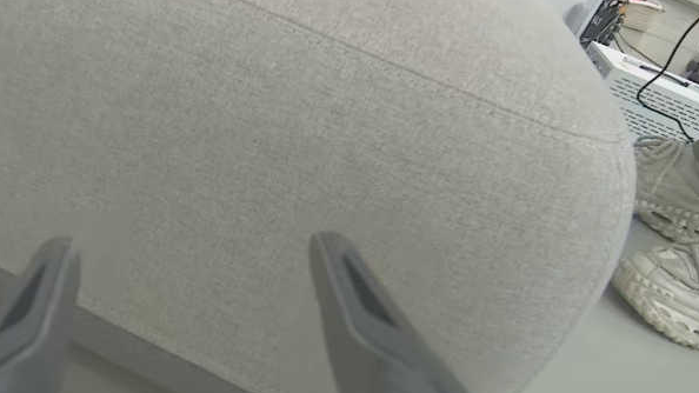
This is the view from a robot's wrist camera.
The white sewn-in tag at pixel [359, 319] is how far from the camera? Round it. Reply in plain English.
This image doesn't seem to have a white sewn-in tag in it.
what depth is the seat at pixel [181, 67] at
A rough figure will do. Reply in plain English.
The seat at pixel [181, 67] is at a depth of 281 millimetres.
